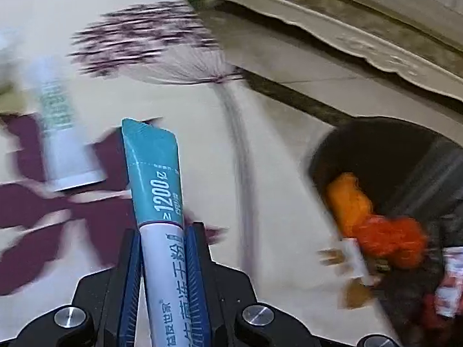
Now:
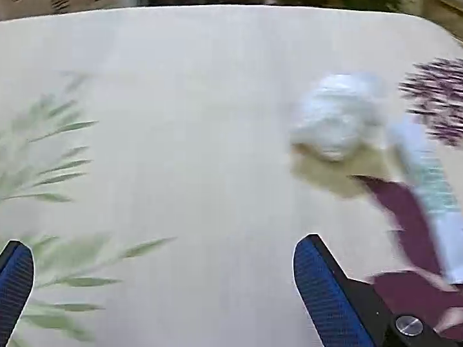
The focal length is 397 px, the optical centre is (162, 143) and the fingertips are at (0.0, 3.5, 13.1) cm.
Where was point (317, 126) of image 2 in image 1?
out of view
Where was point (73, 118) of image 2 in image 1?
out of view
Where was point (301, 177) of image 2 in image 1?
out of view
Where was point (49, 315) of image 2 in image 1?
out of view
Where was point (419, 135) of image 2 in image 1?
[61, 71]
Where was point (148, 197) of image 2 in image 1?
out of view
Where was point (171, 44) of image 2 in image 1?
out of view
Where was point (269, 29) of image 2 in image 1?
out of view
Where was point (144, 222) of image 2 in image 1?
out of view
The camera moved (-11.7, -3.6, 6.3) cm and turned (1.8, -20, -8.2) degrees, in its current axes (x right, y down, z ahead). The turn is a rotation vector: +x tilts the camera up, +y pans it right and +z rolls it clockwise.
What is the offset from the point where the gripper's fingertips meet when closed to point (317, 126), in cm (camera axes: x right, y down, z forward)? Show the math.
Same point in image 1: out of view, so can't triangulate
Depth: about 18.7 cm
Right of the camera: about 7.8 cm
Down from the camera: about -0.9 cm
Offset = (right, down, depth) - fingertips = (7.8, -0.9, 18.7) - (0.0, 3.5, 13.1) = (7.8, -4.4, 5.6) cm
Between the fingers? no
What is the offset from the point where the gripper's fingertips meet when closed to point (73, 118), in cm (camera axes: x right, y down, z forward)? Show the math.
Same point in image 1: out of view, so can't triangulate
Depth: about 24.4 cm
Right of the camera = (x - centre x) * depth / focal length = (73 - 162) * 24.4 / 397 = -5.5 cm
Down from the camera = (y - centre y) * depth / focal length = (118 - 143) * 24.4 / 397 = -1.5 cm
Offset = (right, down, depth) - fingertips = (-5.5, -1.5, 24.4) - (0.0, 3.5, 13.1) = (-5.5, -5.0, 11.3) cm
Between the fingers? no
